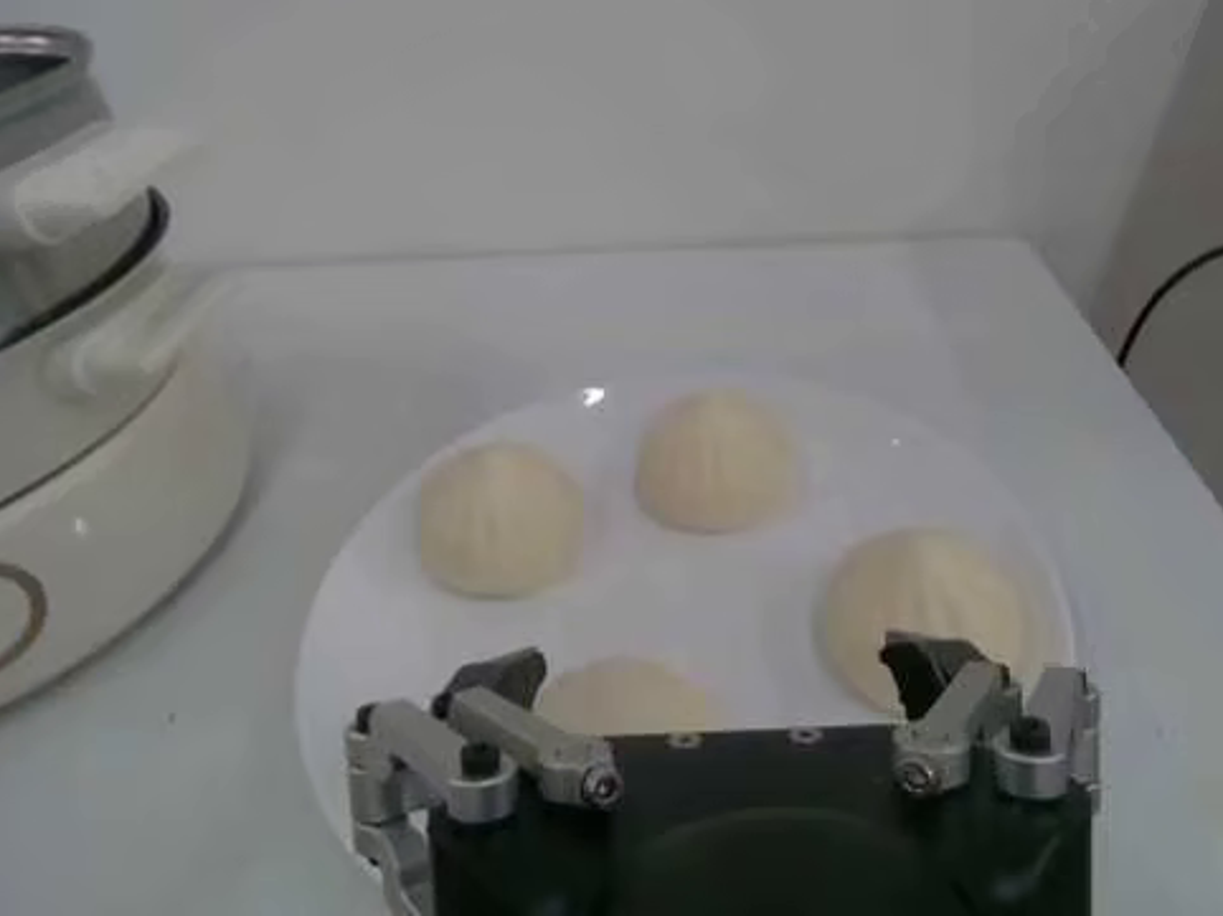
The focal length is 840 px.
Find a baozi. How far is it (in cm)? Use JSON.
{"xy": [716, 458], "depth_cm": 42.3}
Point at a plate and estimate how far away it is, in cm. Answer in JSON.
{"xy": [364, 617], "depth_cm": 36.4}
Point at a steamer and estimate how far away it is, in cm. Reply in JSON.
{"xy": [6, 414], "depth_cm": 31.5}
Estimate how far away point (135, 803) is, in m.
0.32
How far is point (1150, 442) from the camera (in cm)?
46.3
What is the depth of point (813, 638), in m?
0.36
